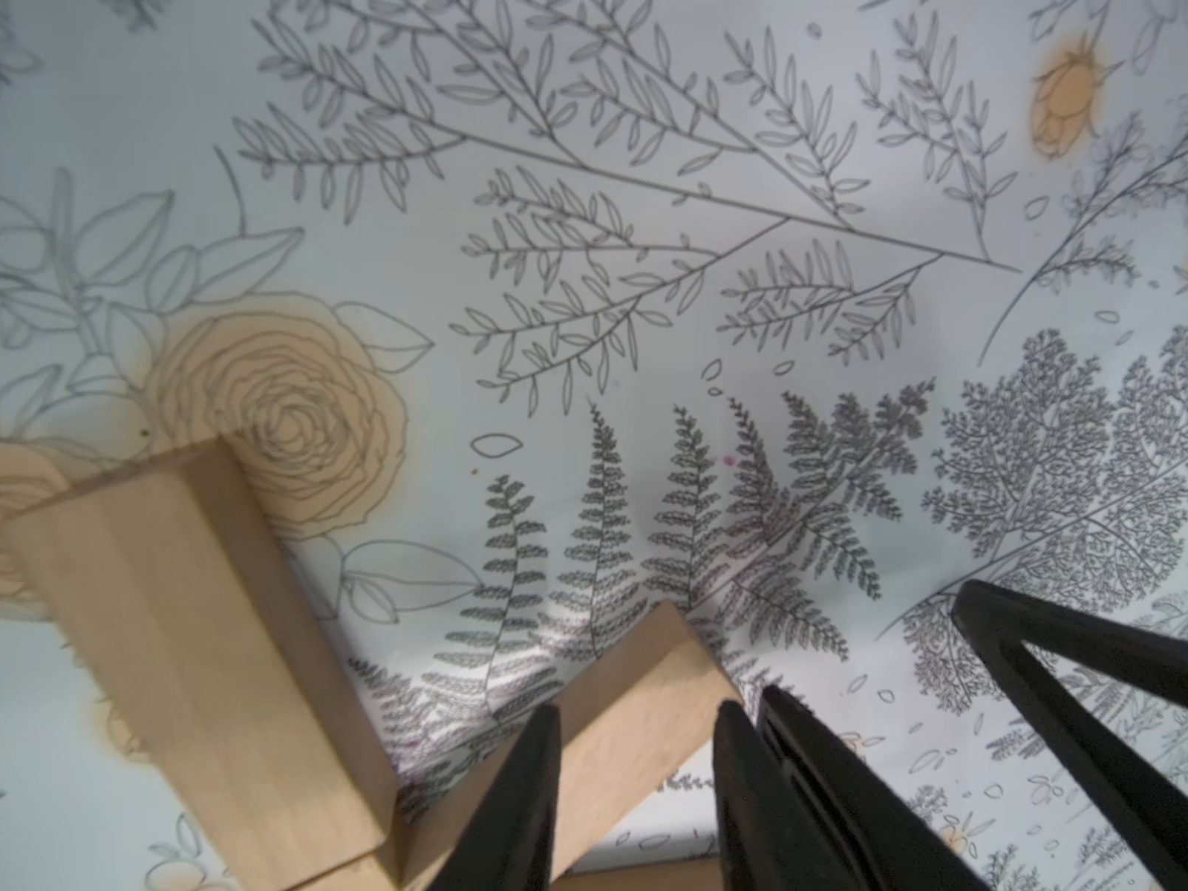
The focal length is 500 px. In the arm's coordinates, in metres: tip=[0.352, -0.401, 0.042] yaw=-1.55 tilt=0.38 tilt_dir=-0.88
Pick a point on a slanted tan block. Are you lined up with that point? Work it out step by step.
Slanted tan block: pixel (149, 558)
Where the gripper would land: (617, 694)
Error right in the picture ≈ -0.070 m
Error up in the picture ≈ 0.039 m
Picture right, in the arm's axes = (cos(yaw), sin(yaw)) = (cos(-1.55), sin(-1.55)) = (0.021, -1.000)
Picture up, in the arm's axes = (-sin(yaw), cos(yaw)) = (1.000, 0.021)
Move = error right × picture right + error up × picture up = -0.070 × (0.021, -1.000) + 0.039 × (1.000, 0.021) = (0.038, 0.071) m
New position = tip + move = (0.352, -0.401) + (0.038, 0.071) = (0.390, -0.330) m
Length of the move = √(0.038² + 0.071²) = 0.081 m
Lined up (within 0.02 m)? 0.081 ≥ 0.02, so no
